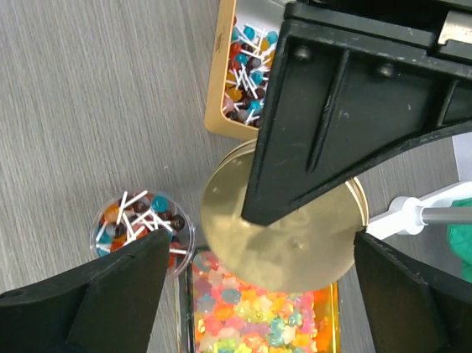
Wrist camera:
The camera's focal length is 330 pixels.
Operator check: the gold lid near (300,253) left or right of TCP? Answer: right
